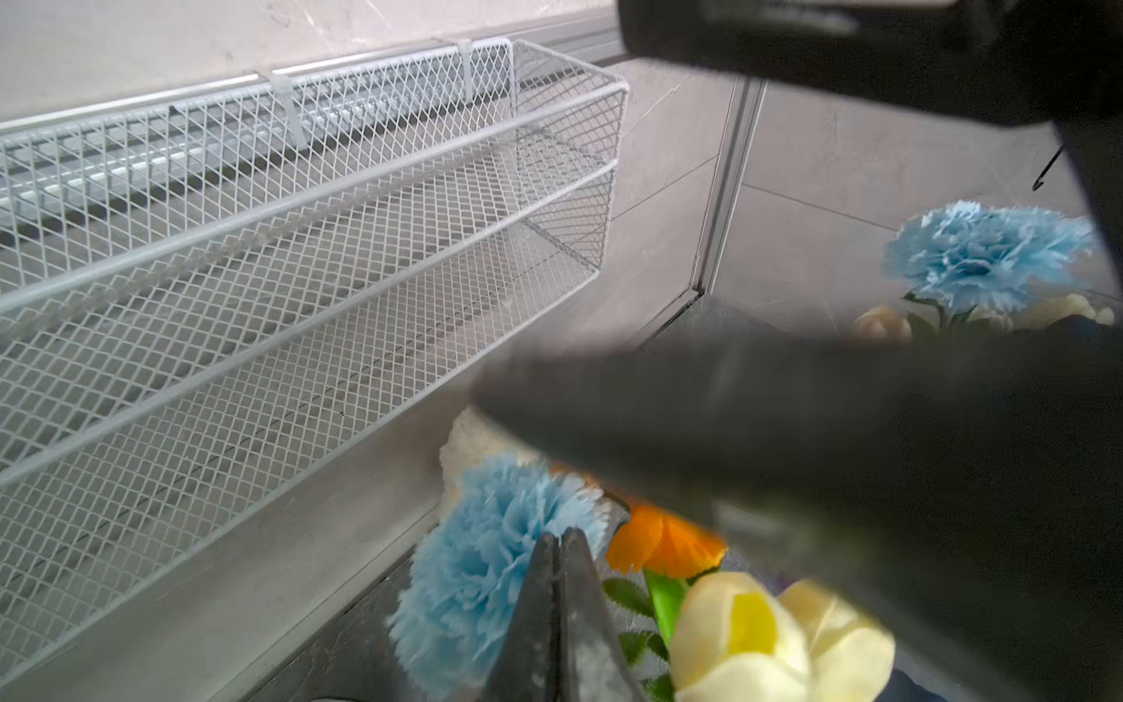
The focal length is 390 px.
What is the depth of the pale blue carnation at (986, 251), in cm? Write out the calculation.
Actual span ≈ 4.5 cm
Opposite edges: (982, 304), (991, 208)
Apparent span = √((991 − 982)² + (304 − 208)²) = 96 px
Distance from the camera = focal length × actual span / apparent span = 390 × 4.5 / 96 = 18.3 cm
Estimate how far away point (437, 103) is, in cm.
27.2
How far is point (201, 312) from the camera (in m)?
0.238
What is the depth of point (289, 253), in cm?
25.8
